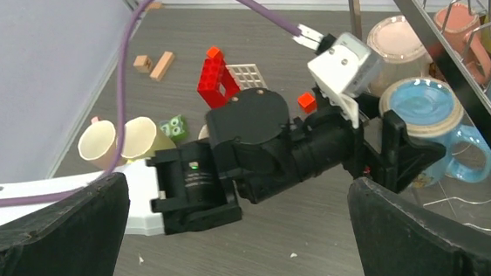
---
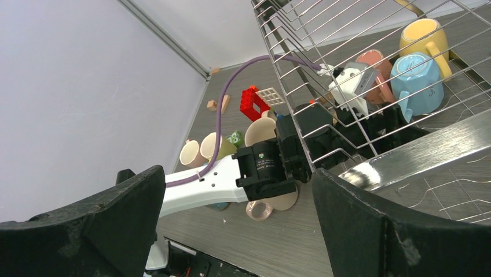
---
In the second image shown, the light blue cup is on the right.
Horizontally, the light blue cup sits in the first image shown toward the right.
